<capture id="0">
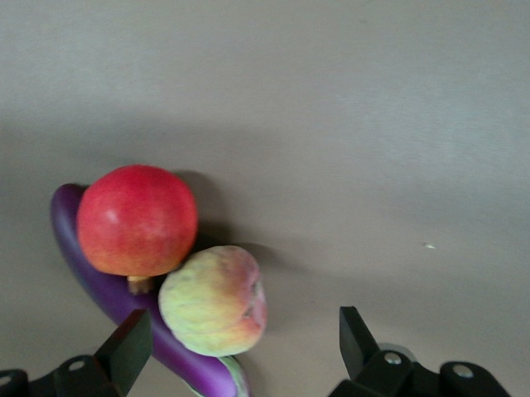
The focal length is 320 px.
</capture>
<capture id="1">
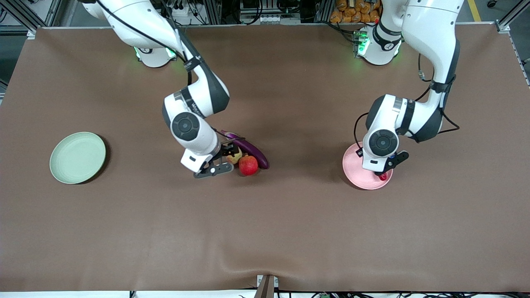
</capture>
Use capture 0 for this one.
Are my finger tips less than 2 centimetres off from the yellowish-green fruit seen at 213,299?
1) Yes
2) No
2
